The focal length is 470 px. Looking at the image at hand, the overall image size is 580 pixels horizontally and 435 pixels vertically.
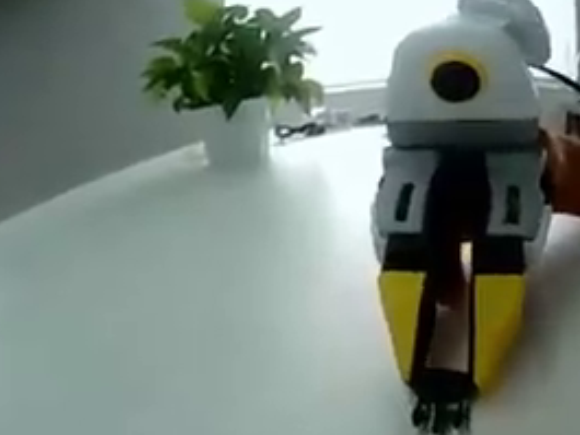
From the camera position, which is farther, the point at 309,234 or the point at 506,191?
the point at 309,234

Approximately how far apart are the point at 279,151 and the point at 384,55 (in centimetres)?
148.4

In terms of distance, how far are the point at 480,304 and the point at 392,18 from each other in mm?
2310

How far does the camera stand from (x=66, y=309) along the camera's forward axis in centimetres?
34.0

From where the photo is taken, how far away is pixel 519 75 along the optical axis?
191 millimetres

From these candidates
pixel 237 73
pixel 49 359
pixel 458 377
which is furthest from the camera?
pixel 237 73

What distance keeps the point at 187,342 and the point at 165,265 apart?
5.94 inches

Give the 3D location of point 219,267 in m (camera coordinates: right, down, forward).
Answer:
(-0.056, 0.038, 0.366)

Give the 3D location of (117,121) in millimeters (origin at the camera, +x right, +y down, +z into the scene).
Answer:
(-957, -547, 2386)

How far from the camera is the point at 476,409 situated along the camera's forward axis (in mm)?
159

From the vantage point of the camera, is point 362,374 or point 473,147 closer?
point 362,374

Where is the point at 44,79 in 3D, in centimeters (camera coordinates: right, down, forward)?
(-144.8, -84.1, 234.1)

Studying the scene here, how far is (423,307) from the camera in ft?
0.617

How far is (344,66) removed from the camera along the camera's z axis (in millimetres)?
2311

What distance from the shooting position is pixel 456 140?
22.8 cm

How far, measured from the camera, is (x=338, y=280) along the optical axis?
0.996 feet

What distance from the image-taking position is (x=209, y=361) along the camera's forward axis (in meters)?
0.232

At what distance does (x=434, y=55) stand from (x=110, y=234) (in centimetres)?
45.8

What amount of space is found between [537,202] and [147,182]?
836 mm

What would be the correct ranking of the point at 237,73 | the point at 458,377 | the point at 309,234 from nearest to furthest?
the point at 458,377 < the point at 309,234 < the point at 237,73

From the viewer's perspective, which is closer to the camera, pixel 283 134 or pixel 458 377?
pixel 458 377

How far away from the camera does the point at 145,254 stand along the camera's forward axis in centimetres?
43.9

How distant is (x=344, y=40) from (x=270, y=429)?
2.348m
